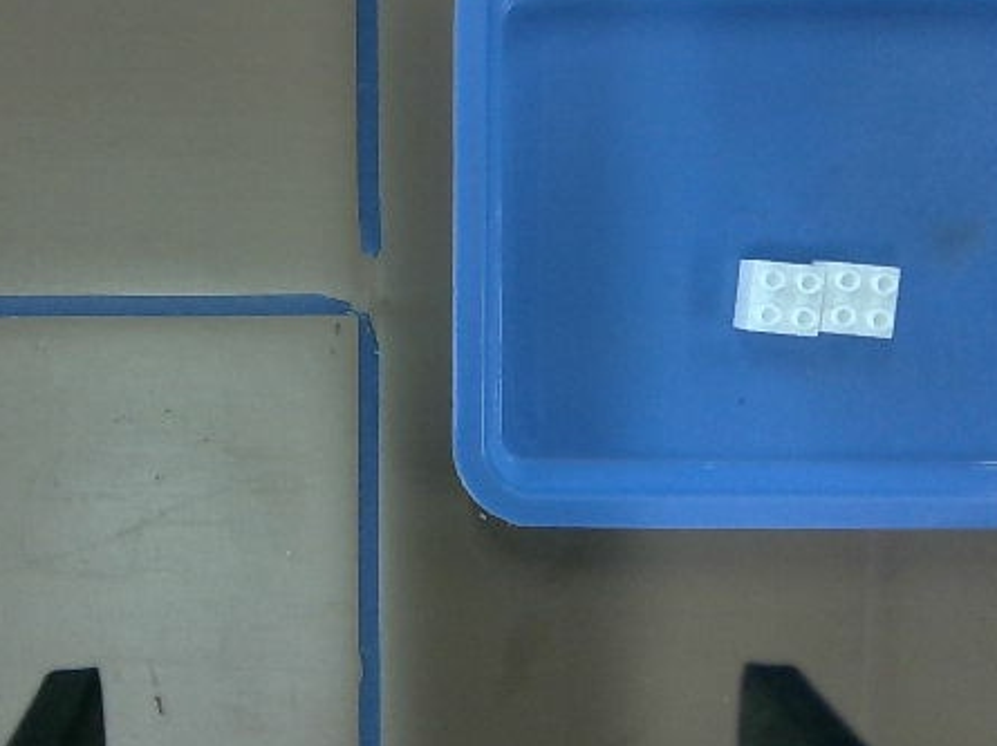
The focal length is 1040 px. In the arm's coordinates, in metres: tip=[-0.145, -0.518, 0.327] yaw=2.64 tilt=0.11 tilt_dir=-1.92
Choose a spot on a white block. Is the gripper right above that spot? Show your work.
White block: pixel (780, 294)
Where the gripper would land: (390, 418)
Error right in the picture: about 0.176 m
Error up in the picture: about 0.055 m
Picture right, in the arm's axes = (cos(yaw), sin(yaw)) = (cos(2.64), sin(2.64)) = (-0.877, 0.481)
Picture up, in the arm's axes = (-sin(yaw), cos(yaw)) = (-0.481, -0.877)
Move = error right * picture right + error up * picture up = 0.176 * (-0.877, 0.481) + 0.055 * (-0.481, -0.877) = (-0.181, 0.036) m
Target = tip + move = (-0.145, -0.518) + (-0.181, 0.036) = (-0.326, -0.482) m
Distance to move = sqrt((-0.181)^2 + 0.036^2) = 0.185 m
Lined up (within 0.02 m)? 0.185 >= 0.02, so no
